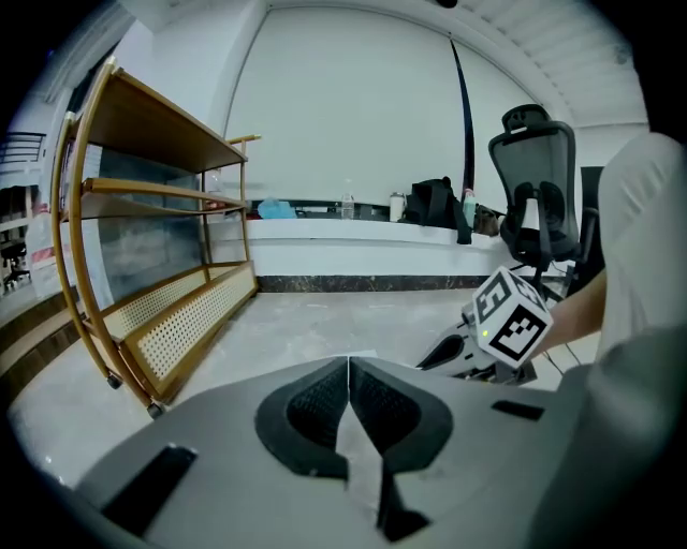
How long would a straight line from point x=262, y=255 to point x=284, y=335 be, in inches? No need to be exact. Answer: 19
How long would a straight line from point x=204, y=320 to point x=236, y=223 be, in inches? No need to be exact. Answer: 21
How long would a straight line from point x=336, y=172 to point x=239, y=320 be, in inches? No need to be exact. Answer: 37
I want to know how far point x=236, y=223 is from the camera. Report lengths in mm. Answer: 721
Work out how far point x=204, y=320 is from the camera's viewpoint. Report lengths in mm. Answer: 383
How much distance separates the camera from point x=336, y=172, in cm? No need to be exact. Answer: 88
